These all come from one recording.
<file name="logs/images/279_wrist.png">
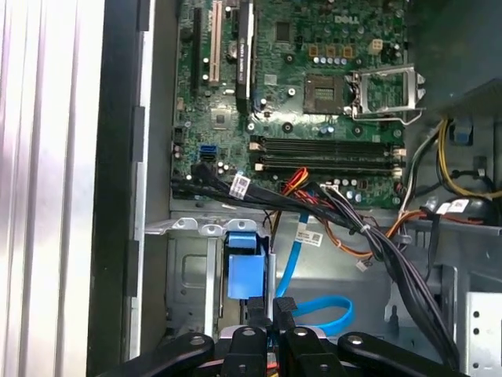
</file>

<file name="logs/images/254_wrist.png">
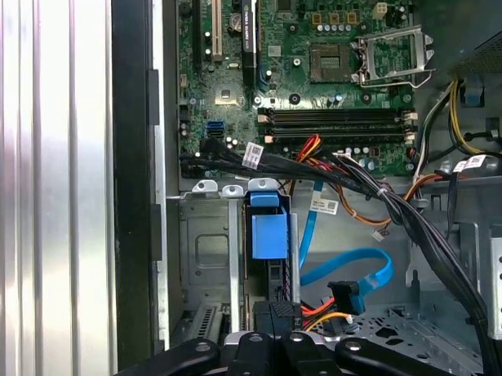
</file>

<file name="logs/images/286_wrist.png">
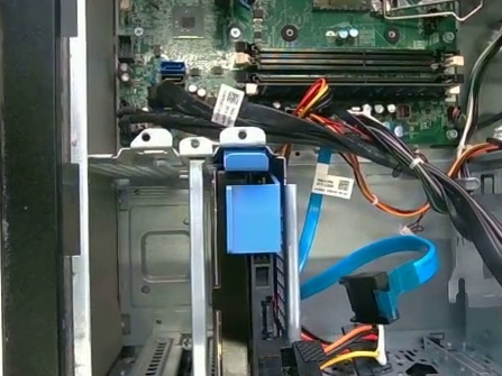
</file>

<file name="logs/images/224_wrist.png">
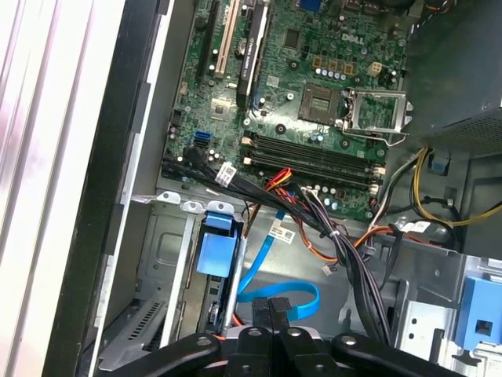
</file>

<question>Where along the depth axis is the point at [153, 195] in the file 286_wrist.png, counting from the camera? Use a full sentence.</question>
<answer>By my estimate, the point at [153, 195] in the file 286_wrist.png is 31.9 cm from the camera.</answer>
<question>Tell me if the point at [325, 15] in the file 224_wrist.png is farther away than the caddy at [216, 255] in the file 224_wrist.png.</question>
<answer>yes</answer>
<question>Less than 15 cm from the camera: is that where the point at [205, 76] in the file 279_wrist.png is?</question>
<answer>no</answer>
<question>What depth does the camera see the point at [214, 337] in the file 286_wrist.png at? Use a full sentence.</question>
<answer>Seen from the camera, the point at [214, 337] in the file 286_wrist.png lies at a depth of 17.3 cm.</answer>
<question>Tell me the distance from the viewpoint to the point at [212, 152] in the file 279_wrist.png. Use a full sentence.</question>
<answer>The camera is separated from the point at [212, 152] in the file 279_wrist.png by 32.3 cm.</answer>
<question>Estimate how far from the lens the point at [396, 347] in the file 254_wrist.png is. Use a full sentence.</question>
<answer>The camera depth at the point at [396, 347] in the file 254_wrist.png is 27.0 cm.</answer>
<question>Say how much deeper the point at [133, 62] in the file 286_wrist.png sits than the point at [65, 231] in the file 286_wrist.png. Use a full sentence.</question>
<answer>Taking the point at [65, 231] in the file 286_wrist.png as the reference, the point at [133, 62] in the file 286_wrist.png is farther away by 15.1 cm.</answer>
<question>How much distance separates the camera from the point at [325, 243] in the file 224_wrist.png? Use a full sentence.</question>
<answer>The range from the camera to the point at [325, 243] in the file 224_wrist.png is 36.1 cm.</answer>
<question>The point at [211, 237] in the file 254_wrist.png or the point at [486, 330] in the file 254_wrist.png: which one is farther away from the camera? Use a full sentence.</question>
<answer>Between the point at [211, 237] in the file 254_wrist.png and the point at [486, 330] in the file 254_wrist.png, the greater distance from the camera belongs to the point at [211, 237] in the file 254_wrist.png.</answer>
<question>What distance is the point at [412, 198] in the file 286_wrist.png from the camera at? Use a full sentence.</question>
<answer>The estimated depth of the point at [412, 198] in the file 286_wrist.png from the camera is 33.1 cm.</answer>
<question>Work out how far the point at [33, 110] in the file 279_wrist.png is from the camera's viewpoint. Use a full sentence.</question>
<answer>From where the picture was taken, the point at [33, 110] in the file 279_wrist.png is about 34.5 cm away.</answer>
